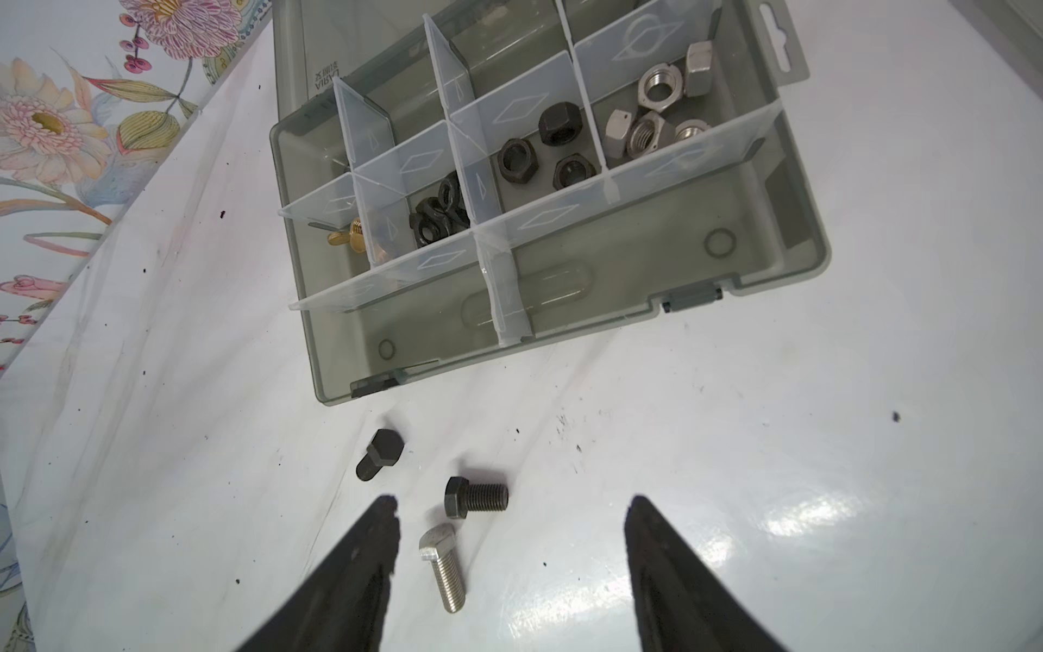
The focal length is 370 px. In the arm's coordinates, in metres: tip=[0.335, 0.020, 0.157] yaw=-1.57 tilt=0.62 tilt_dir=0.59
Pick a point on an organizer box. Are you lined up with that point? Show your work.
Organizer box: at (648, 254)
Where the gripper would land if it went straight down: (597, 408)
Gap right in the picture ≈ 0.031 m
Gap up in the picture ≈ 0.090 m
Picture right, in the arm's axes = (cos(yaw), sin(yaw)) = (cos(-1.57), sin(-1.57)) = (0.001, -1.000)
Picture up, in the arm's axes = (-sin(yaw), cos(yaw)) = (1.000, 0.001)
Move = gap right * picture right + gap up * picture up = 0.031 * (0.001, -1.000) + 0.090 * (1.000, 0.001) = (0.090, -0.031) m
Target = tip + move = (0.335, 0.020) + (0.090, -0.031) = (0.425, -0.011) m
Length of the move = sqrt(0.090^2 + (-0.031)^2) = 0.095 m
Lined up (within 0.02 m)? 0.095 >= 0.02, so no
